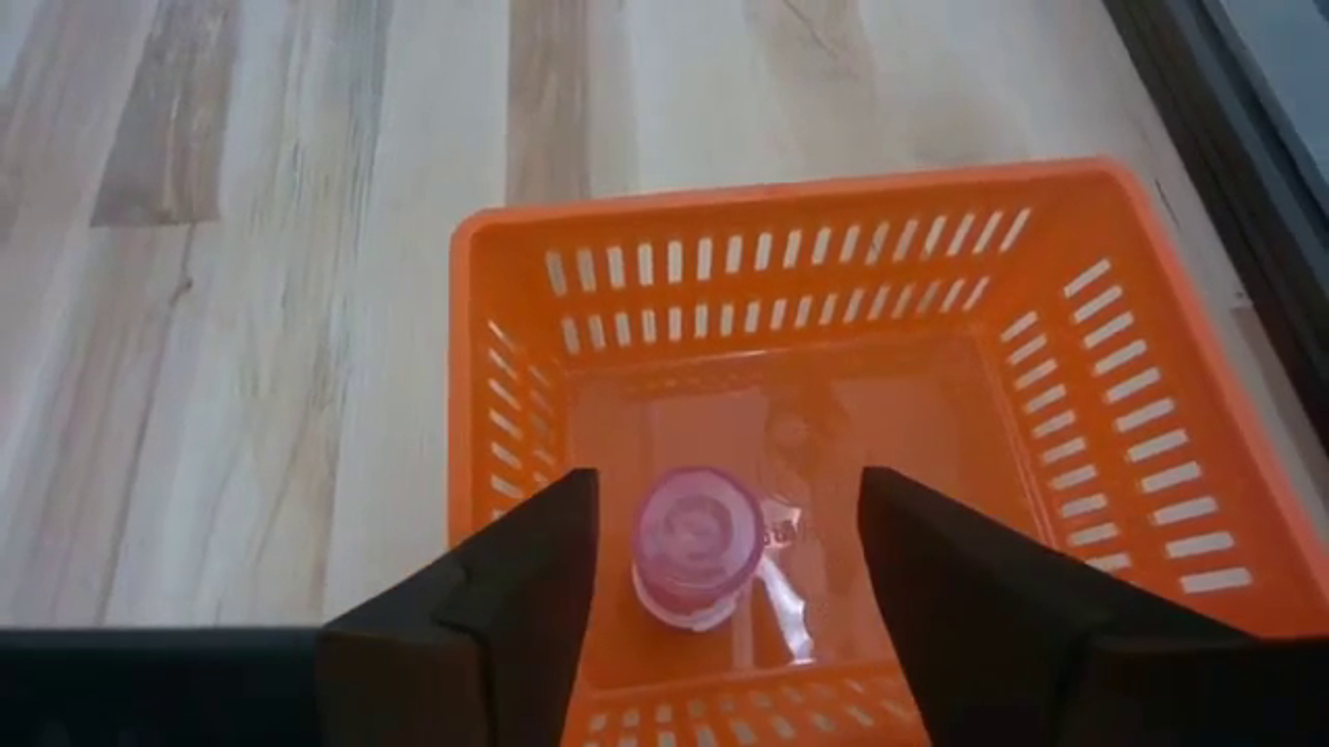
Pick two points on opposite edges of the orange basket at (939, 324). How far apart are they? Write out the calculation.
Actual span ≈ 15.2 cm
Edges: (451, 497), (1258, 428)
Span in the image = √((1258 − 451)² + (497 − 428)²) = 810 px
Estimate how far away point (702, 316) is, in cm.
17.9
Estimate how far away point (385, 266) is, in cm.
20.6
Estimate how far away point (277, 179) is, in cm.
21.9
